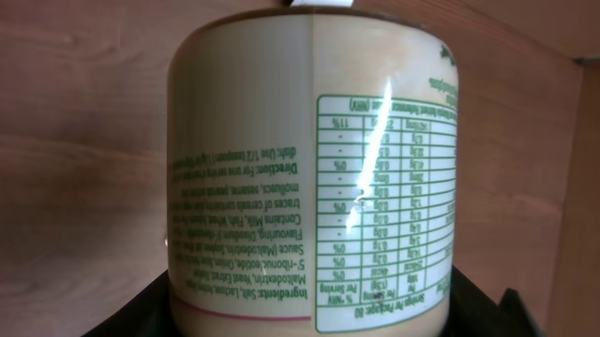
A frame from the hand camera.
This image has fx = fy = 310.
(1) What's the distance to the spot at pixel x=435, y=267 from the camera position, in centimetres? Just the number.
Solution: 6.5
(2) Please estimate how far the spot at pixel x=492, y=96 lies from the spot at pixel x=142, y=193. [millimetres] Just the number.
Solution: 719
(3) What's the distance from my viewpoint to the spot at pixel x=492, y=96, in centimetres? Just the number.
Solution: 67.5
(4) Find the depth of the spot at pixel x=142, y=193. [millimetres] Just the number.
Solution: 387
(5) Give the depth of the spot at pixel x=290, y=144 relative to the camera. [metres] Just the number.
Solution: 0.056
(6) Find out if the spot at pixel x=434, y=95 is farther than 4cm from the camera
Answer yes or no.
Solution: Yes.
